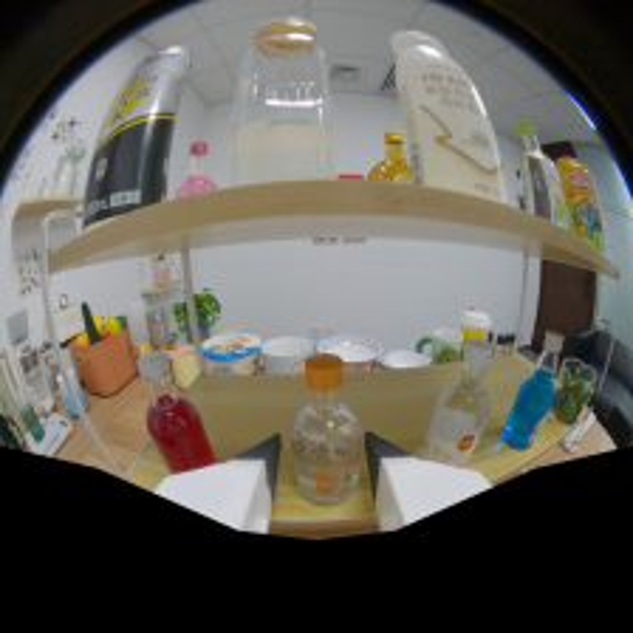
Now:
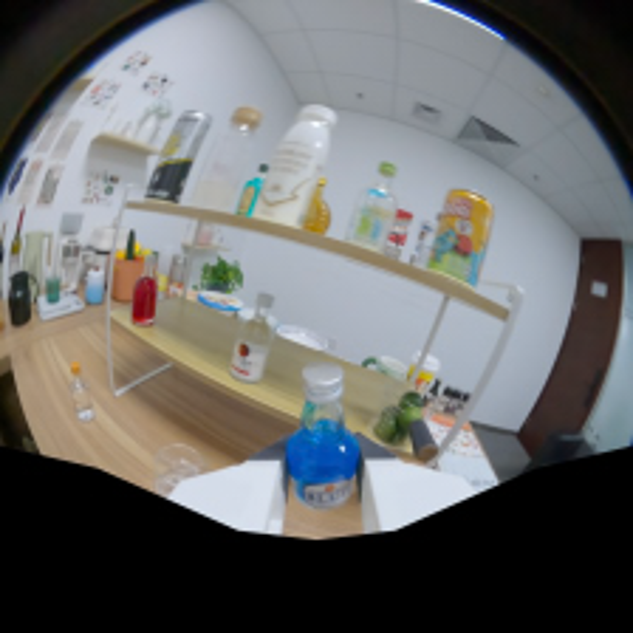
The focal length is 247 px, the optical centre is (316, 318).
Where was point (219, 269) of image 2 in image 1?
[191, 305]
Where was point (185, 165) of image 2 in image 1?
[160, 127]
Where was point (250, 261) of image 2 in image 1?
[214, 282]
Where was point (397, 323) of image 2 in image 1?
[386, 287]
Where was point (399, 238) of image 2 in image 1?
hidden
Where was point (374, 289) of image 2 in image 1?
[352, 262]
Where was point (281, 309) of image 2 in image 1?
[265, 318]
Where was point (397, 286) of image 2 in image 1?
[373, 252]
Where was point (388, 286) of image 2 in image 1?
[364, 255]
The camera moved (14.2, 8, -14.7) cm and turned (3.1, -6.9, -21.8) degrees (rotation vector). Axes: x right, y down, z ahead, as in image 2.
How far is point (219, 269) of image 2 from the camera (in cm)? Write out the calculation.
In image 1: (191, 305)
Lens distortion: too large to triangulate
Depth ≈ 143.6 cm
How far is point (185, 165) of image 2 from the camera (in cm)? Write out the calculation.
In image 1: (160, 127)
Lens distortion: too large to triangulate
Depth ≈ 24.2 cm
